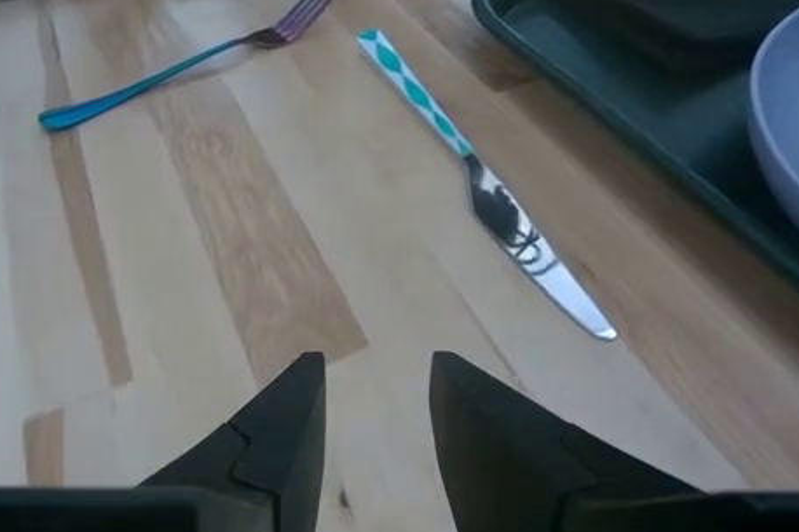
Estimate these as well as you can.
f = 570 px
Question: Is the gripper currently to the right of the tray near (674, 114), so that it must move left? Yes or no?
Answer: No.

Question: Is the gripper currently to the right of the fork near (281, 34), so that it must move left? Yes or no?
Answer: Yes.

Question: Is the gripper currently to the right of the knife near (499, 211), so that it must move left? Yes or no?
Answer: No.

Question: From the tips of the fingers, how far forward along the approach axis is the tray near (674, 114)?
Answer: Something like 19.9 centimeters.

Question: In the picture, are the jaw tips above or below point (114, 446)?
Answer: In the picture, the jaw tips are above point (114, 446).

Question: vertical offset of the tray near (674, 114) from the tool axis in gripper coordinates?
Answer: Move the gripper 3.3 centimeters up.

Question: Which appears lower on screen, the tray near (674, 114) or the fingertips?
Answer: The fingertips are lower in the image.

